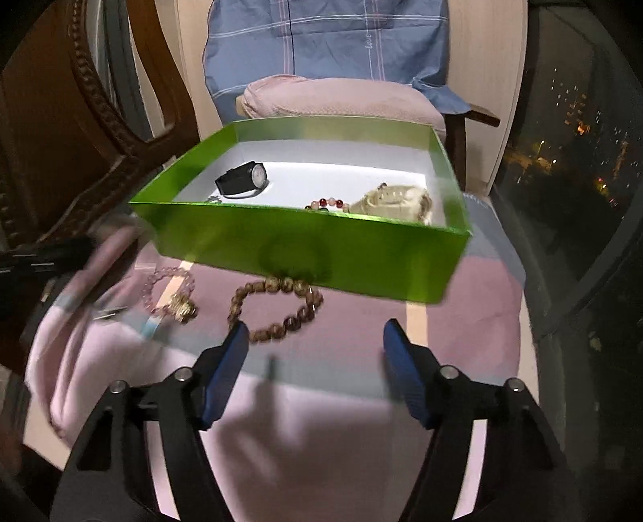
Which would the camera see as farther away: point (486, 364) or point (204, 406)? point (486, 364)
What is the direct line distance between point (204, 406) and point (486, 364)? Don't use digits. seventeen centimetres
Please tell me the depth of point (380, 419) as seen from the camera. Don't use digits. twelve centimetres
Who's closer to the camera, point (295, 339) or point (364, 230)? point (364, 230)
Can you tell how far point (246, 194) is from the camera? Don't use digits. twenty-nine centimetres
What's the distance to point (356, 256) from the camera position? Don't use digits. fifteen centimetres
From point (295, 339), how far is point (364, 230)? Don't use digits. nine centimetres
In three-dimensional space, how far apart are point (356, 256) and point (246, 194)? Don't use digits. nineteen centimetres
